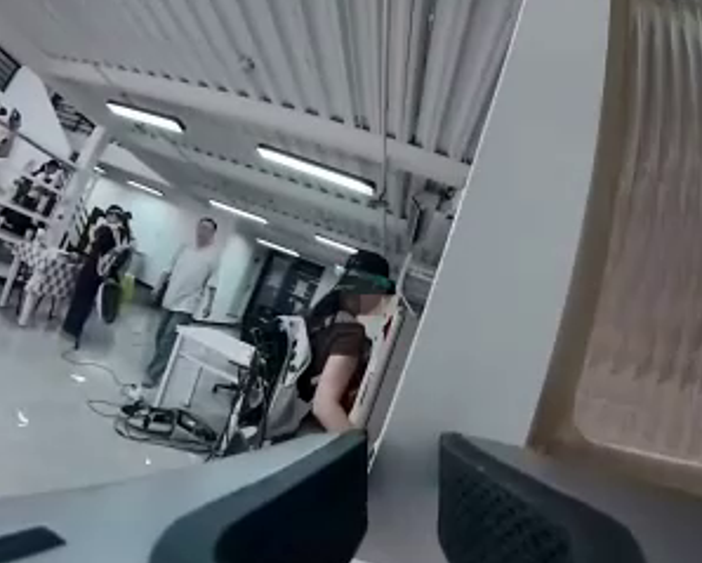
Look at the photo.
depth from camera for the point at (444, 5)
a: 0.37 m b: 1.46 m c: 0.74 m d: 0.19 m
b
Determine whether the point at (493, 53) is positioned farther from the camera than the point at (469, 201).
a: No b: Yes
b
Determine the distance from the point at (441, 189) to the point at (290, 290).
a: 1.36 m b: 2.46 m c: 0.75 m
b
